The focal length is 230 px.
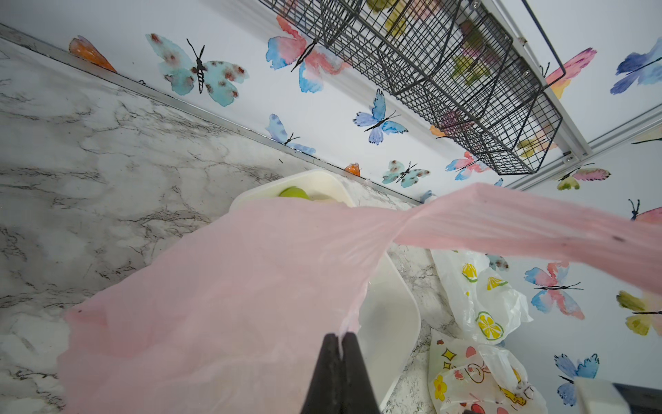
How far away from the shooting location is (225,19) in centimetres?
35.1

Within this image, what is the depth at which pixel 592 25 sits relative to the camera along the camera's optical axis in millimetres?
393

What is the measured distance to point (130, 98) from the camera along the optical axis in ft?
1.244

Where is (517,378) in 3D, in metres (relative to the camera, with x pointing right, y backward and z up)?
(0.334, -0.423, -0.287)

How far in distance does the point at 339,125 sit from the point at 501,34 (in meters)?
0.311

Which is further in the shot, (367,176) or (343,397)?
(367,176)

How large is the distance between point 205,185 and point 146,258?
0.440 feet

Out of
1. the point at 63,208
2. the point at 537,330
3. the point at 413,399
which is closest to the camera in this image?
the point at 63,208

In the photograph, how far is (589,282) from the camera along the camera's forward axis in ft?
2.011

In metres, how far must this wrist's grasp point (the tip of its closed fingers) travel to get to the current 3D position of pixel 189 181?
0.380

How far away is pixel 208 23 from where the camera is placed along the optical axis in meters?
0.353

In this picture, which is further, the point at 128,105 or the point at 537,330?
the point at 537,330

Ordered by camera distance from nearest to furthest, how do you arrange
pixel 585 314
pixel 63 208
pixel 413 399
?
pixel 63 208, pixel 413 399, pixel 585 314

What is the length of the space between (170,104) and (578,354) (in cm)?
109.1

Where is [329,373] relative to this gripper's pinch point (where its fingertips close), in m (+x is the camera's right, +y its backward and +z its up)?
(-0.002, 0.024, 0.004)

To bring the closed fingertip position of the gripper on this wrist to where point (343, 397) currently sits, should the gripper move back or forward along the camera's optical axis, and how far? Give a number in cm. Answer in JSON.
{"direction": "back", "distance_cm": 3.1}

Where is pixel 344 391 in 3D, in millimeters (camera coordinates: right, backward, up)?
(3, -66, -48)

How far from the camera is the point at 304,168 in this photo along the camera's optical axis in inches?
21.39

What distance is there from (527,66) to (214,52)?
1.775ft

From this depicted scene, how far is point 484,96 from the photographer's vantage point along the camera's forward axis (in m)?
0.479

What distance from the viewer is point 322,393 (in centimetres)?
6.4

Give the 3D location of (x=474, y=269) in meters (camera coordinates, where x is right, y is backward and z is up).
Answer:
(0.372, -0.614, -0.146)

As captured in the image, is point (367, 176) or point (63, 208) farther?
point (367, 176)

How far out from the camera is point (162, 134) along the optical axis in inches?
15.16

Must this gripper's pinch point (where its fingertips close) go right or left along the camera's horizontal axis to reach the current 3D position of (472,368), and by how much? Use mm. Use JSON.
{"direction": "right", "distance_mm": 264}

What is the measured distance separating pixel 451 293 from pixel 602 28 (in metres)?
0.551

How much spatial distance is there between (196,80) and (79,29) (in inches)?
5.94
